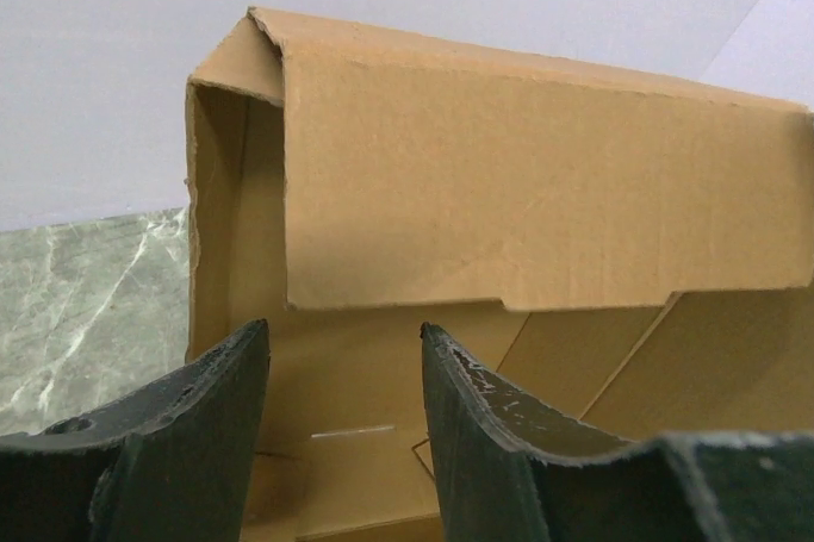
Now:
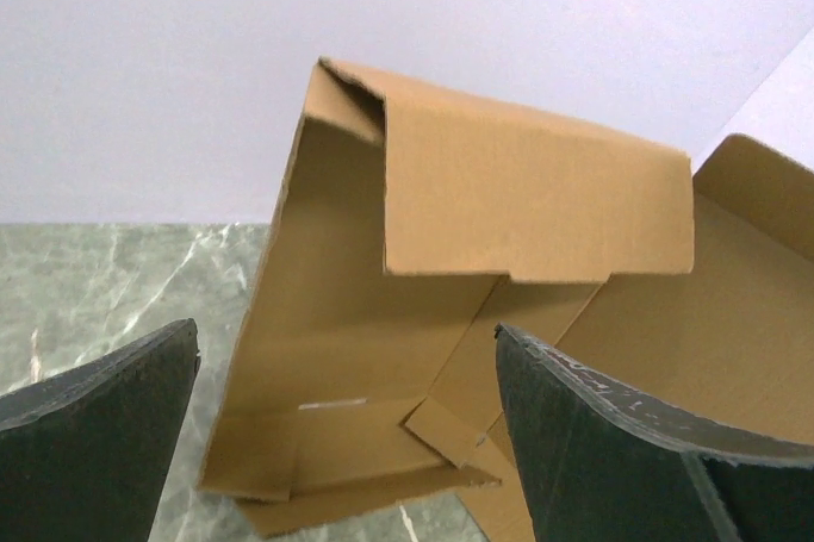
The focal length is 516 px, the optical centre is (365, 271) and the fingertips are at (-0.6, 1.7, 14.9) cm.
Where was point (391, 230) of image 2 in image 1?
[296, 247]
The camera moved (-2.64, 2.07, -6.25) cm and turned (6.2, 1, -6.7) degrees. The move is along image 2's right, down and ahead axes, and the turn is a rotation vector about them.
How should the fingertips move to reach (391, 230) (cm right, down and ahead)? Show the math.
Match in image 1: (296, 247)
Lens distortion: small
Corrected for the turn = (296, 247) rotated by (-6.2, -1, 6.7) degrees = (287, 294)
Disparity in x = 287 - 391 = -104 px
Pixels from centre = 287 - 365 = -78 px
Depth = (focal length * move right - pixels from centre * move ahead) / disparity = (516 * (-2.64) - (-78) * (-6.25)) / (-104) = (-1362.24 - 487.5) / (-104) = -1849.74 / (-104) = 17.8 cm
Right of the camera = (x - centre x) * depth / focal length = (391 - 365) * 17.8 / 516 = 0.9 cm
Down from the camera = (y - centre y) * depth / focal length = (230 - 271) * 17.8 / 516 = -1.4 cm
Offset = (right, down, depth) - fingertips = (0.9, -1.4, 17.8) - (-0.6, 1.7, 14.9) = (1.5, -3.1, 2.9) cm
Between the fingers? no
